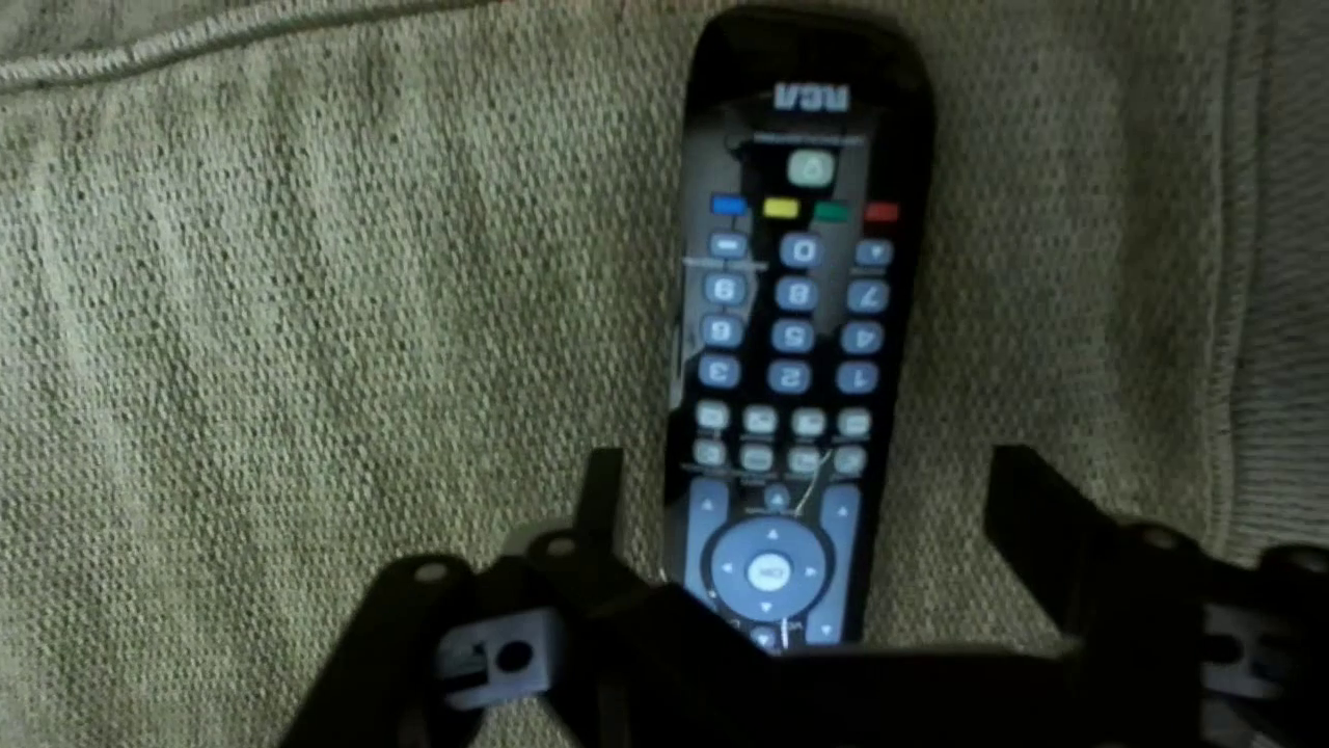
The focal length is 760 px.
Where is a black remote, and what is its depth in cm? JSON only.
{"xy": [810, 91], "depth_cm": 14.2}
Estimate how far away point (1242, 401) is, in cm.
18.0
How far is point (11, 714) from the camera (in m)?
0.22
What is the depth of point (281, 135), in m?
0.18
